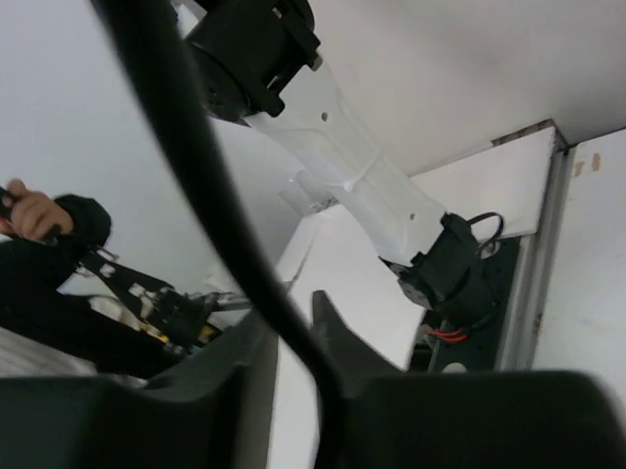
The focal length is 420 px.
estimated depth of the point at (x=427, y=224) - 38.8cm
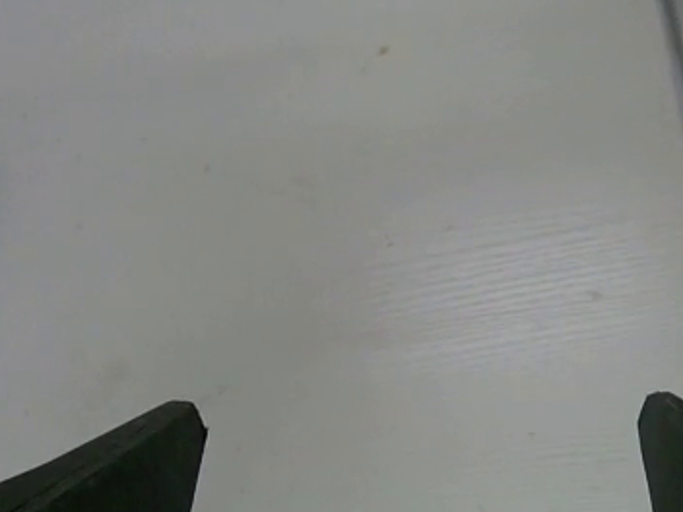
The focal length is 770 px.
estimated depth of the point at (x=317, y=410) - 43.6cm
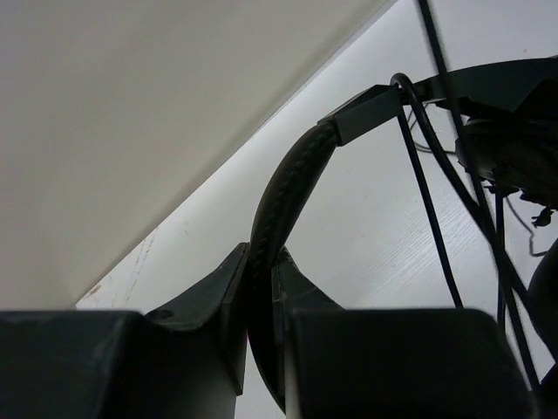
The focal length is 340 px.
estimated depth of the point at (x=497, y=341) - 3.2cm
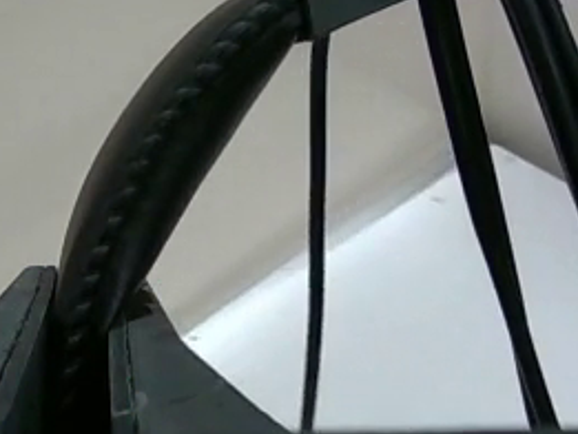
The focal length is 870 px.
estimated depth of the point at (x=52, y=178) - 67.9cm
